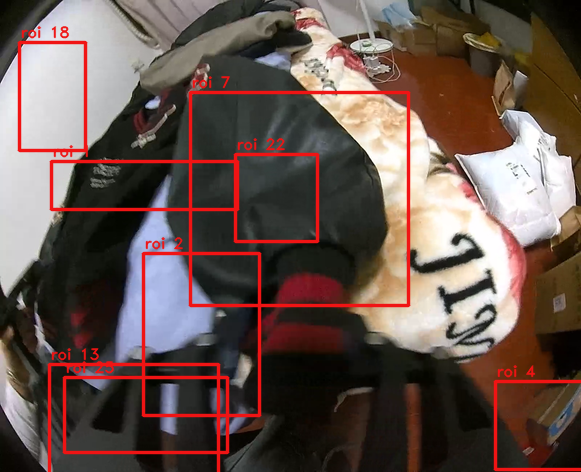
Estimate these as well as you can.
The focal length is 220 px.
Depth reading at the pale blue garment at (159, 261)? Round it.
~6 inches
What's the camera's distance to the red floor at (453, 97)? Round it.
~28 inches
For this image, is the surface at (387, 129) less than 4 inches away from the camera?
no
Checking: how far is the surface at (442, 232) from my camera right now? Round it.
~5 inches
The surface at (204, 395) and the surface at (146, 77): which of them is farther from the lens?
the surface at (146, 77)
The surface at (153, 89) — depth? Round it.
~20 inches
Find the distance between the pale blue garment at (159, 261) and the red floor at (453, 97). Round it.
~51 inches
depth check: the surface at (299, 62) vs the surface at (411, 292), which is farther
the surface at (299, 62)
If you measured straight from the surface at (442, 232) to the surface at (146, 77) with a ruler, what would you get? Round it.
~33 inches
